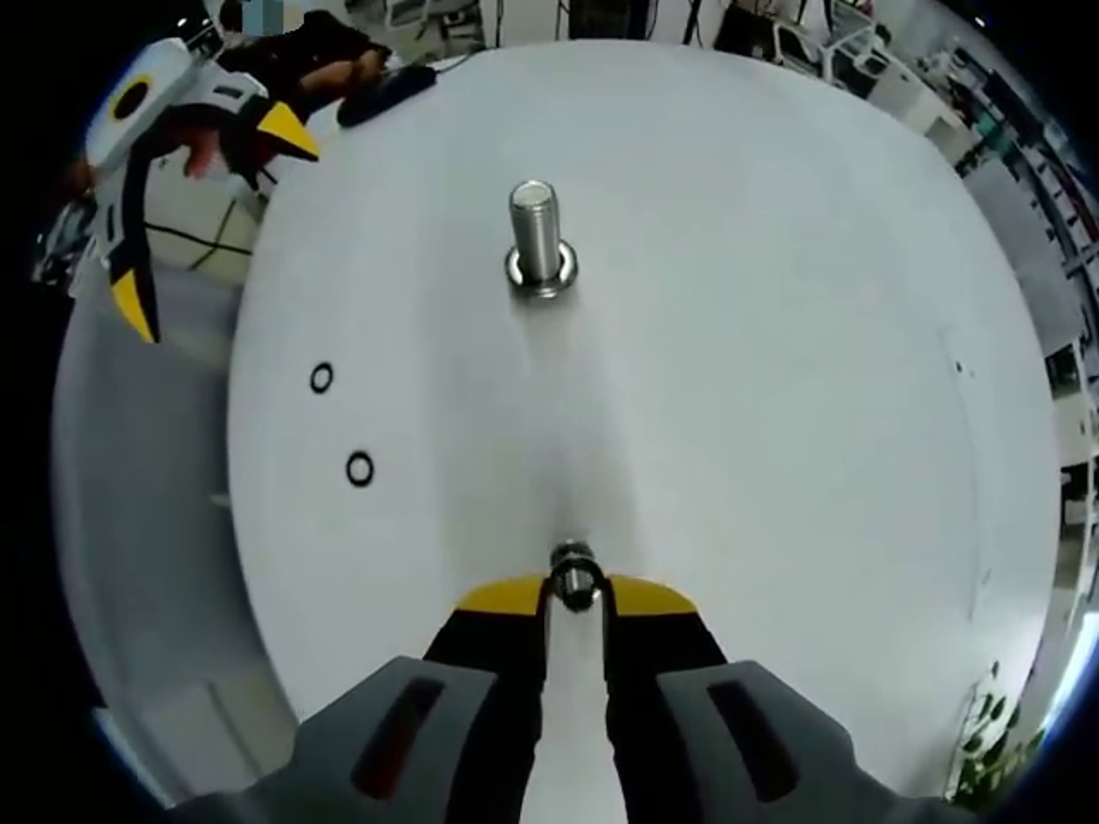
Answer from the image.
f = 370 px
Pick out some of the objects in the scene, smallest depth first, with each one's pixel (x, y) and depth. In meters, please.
silver metal bolt: [574, 584], 0.123 m
silver metal bolt: [540, 265], 0.153 m
black rubber ring: [321, 378], 0.176 m

